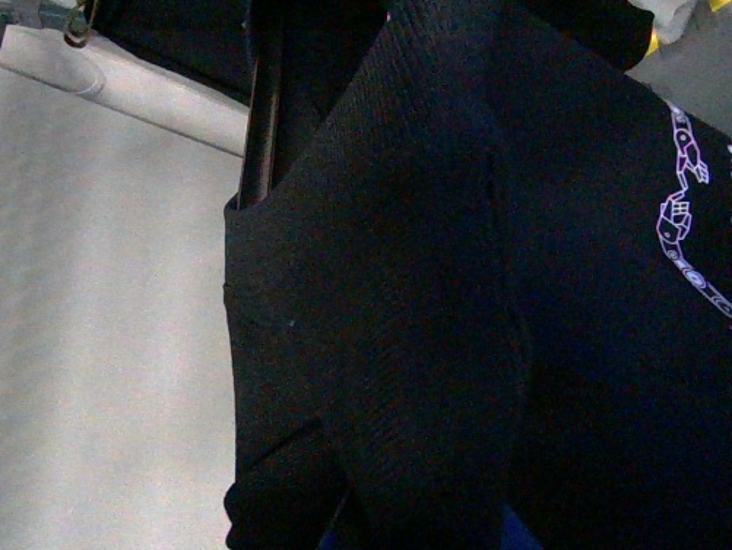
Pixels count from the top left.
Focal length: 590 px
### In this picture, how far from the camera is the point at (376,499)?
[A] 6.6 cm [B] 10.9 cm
[A]

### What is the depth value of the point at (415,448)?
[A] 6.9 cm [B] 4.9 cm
[A]

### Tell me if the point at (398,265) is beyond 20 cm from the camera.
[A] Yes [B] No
[B]

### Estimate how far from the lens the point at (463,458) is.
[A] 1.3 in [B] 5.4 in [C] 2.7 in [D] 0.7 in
[C]

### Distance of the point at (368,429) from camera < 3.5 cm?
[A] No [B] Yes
[A]

